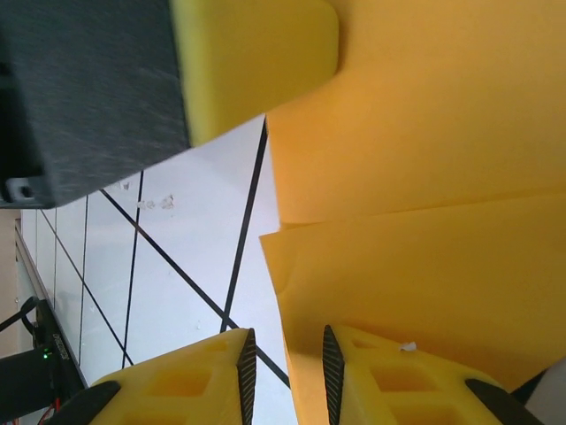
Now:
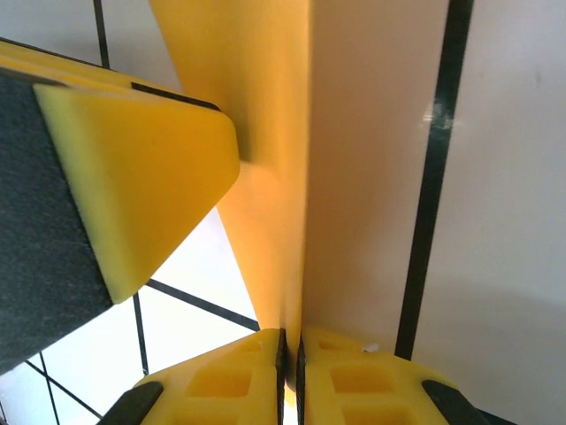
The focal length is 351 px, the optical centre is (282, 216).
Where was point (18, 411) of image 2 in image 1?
[92, 364]
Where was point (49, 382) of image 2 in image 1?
[125, 357]
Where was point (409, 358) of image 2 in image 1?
on the gripper
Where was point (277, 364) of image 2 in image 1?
on the gripper
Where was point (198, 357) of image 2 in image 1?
on the gripper
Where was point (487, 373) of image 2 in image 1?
out of view
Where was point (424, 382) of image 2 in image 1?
on the gripper
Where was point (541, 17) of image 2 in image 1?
out of view
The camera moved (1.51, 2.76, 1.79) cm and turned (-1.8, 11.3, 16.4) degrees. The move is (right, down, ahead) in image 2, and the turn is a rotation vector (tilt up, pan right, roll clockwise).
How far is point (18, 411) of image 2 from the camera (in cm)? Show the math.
Same point in image 1: (92, 364)
Lens distortion: small
Corrected for the turn = (92, 364) rotated by (1.8, -11.3, -16.4) degrees = (53, 432)
Disparity in x = 53 - 18 = 35 px
Pixels from centre = 53 - 282 = -229 px
Depth = (focal length × move right - pixels from centre × move ahead) / disparity = (351 × 1.51 - (-229) × 1.79) / 35 = (530.01 - (-409.91)) / 35 = 939.92 / 35 = 26.9 cm
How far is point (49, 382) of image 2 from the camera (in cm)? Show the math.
Same point in image 1: (125, 357)
Lens distortion: small
Corrected for the turn = (125, 357) rotated by (1.8, -11.3, -16.4) degrees = (89, 410)
Disparity in x = 89 - 49 = 40 px
Pixels from centre = 89 - 282 = -193 px
Depth = (focal length × move right - pixels from centre × move ahead) / disparity = (351 × 1.51 - (-193) × 1.79) / 40 = (530.01 - (-345.47)) / 40 = 875.48 / 40 = 21.9 cm
